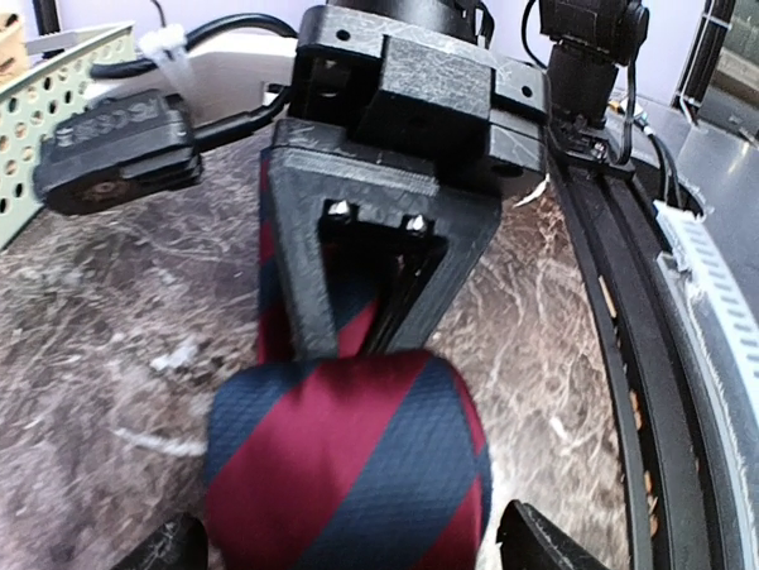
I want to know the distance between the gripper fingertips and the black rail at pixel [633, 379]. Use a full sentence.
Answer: Measured at the fingertips, my distance to the black rail at pixel [633, 379] is 14.4 centimeters.
